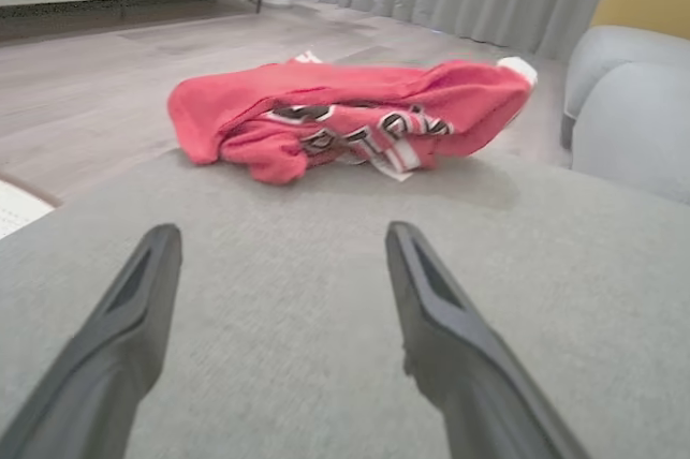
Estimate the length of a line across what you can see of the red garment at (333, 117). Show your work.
True span ≈ 27.3 cm
Endpoints: (178, 133), (528, 98)
Span in the image = √((528 − 178)² + (133 − 98)²) = 352 px
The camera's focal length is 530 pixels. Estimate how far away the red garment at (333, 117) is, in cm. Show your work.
Depth = focal length × true span / span in the image = 530 × 27.3 / 352 = 41.1 cm
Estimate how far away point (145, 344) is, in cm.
8.1
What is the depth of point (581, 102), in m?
1.672
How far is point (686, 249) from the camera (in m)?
0.365
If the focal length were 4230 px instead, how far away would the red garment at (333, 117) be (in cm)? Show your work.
Depth = focal length × true span / span in the image = 4230 × 27.3 / 352 = 328.1 cm
